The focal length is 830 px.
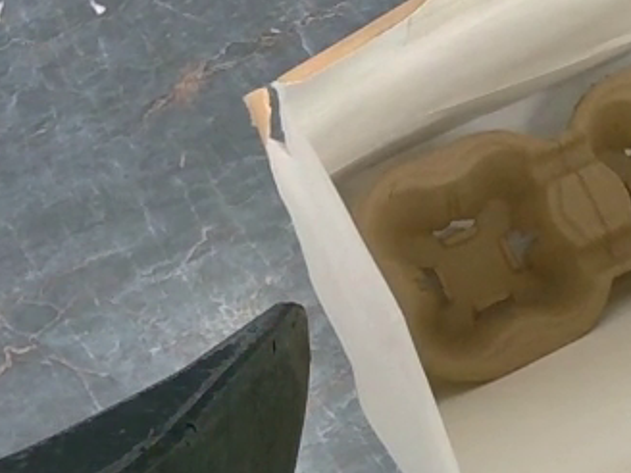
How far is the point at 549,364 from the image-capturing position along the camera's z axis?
0.335 meters

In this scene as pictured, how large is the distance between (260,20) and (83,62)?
87mm

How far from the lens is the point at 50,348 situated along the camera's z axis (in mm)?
428

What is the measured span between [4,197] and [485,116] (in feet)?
0.768

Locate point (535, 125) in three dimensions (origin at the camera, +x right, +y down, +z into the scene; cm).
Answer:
(11.0, -5.6, 40.6)

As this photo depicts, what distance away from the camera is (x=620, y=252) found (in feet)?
1.181

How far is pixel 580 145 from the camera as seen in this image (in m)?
0.372

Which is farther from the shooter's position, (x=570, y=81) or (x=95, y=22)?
(x=95, y=22)

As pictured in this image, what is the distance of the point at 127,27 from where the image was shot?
431mm

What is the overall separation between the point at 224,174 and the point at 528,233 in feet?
0.499

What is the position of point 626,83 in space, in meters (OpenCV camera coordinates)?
(0.147, -0.073, 0.374)

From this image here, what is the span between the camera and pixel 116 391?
1.395 ft

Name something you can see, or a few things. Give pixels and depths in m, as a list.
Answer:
- brown cup carrier (581, 202): 0.362 m

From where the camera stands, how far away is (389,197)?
0.371m

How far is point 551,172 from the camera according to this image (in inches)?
14.57

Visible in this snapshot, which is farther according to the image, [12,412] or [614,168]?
[12,412]
